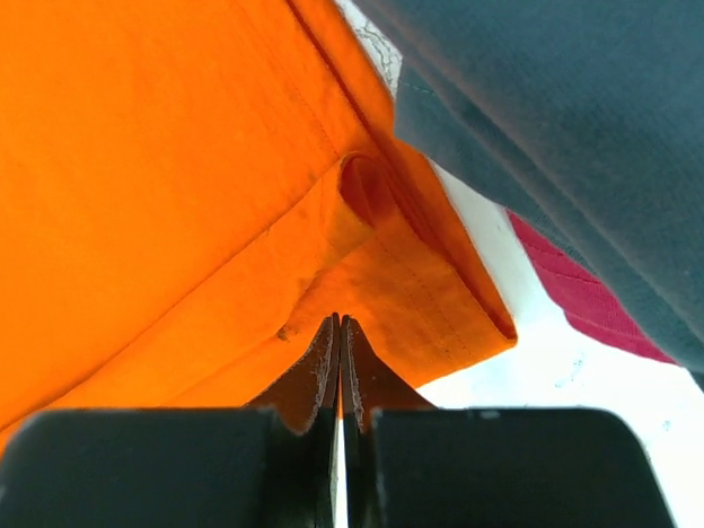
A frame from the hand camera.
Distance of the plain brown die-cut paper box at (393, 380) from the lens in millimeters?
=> No plain brown die-cut paper box in this image.
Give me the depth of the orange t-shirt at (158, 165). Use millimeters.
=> 187 millimeters.
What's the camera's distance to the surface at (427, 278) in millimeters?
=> 159 millimeters.
